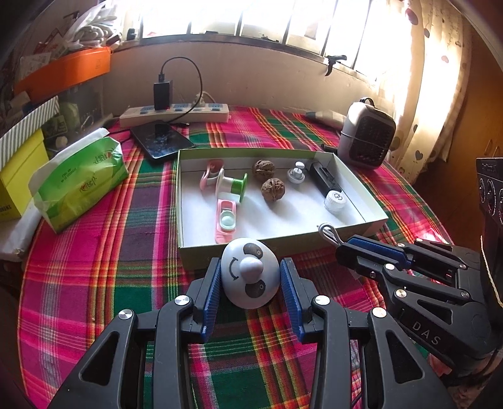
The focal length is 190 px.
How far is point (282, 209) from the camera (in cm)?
22.9
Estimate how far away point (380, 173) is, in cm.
37.5
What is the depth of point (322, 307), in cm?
7.2
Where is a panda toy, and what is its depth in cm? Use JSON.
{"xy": [248, 272], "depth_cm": 10.4}
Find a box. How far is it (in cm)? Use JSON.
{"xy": [283, 248], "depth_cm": 16.9}
